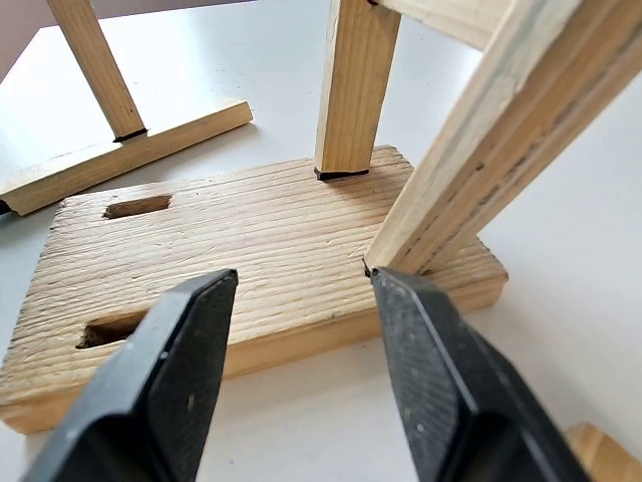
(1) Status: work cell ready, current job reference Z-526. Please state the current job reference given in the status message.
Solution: The current job reference is Z-526.
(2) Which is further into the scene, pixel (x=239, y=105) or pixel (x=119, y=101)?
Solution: Looks like pixel (x=239, y=105).
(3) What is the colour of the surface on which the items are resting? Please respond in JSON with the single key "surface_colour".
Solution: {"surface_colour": "white"}
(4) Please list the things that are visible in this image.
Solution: The image shows a flat wooden board with slots, several wooden bars and posts, and two dark gripper fingers above a white surface.
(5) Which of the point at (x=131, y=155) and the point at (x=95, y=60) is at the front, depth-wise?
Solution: Pretty sure it's the point at (x=95, y=60).
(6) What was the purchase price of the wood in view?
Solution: Cannot be determined from the photo.
